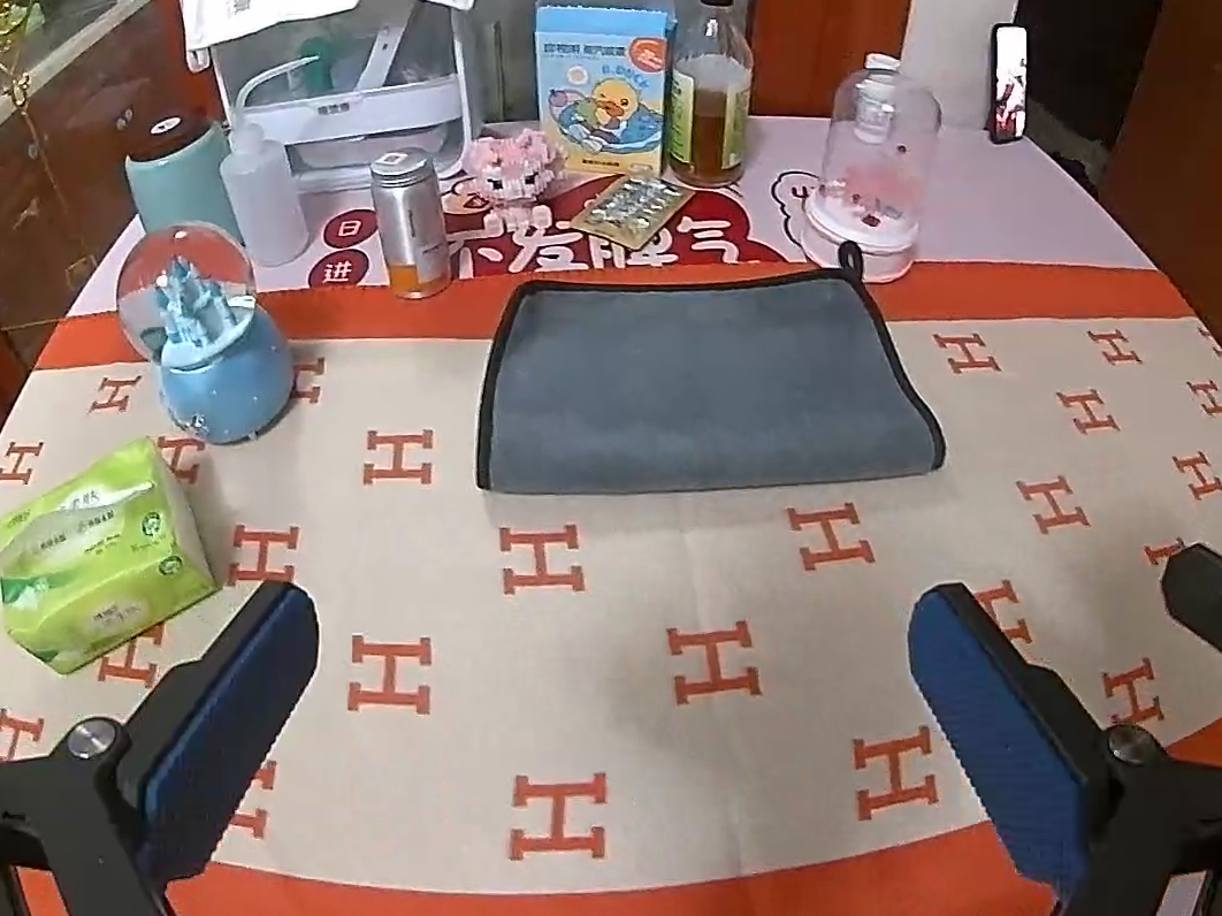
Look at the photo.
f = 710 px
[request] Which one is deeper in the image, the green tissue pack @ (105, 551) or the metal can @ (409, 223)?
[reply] The metal can is more distant.
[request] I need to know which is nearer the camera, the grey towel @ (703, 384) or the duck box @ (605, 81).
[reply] The closer one is the grey towel.
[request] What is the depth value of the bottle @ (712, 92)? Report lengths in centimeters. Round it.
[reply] Estimated at 59 cm.
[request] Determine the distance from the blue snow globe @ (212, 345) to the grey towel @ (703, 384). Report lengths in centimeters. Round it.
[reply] The distance is about 33 cm.
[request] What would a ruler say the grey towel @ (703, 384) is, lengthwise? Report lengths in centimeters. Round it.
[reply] I'd put the grey towel @ (703, 384) at 30 cm.
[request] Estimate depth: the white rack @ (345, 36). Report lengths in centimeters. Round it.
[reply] Approximately 58 cm.
